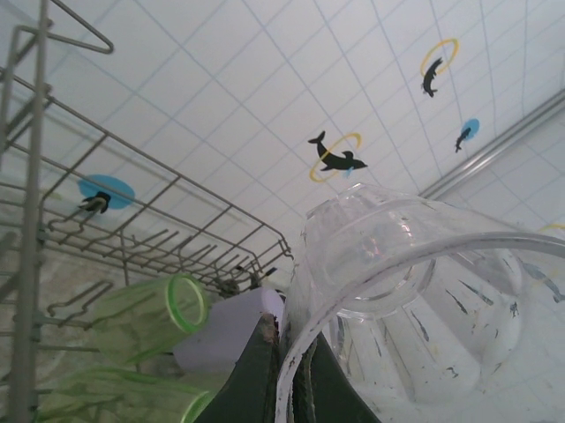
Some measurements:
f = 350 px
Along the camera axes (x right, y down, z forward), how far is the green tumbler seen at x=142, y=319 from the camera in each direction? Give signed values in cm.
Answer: (-13.6, 10.4, 33.7)
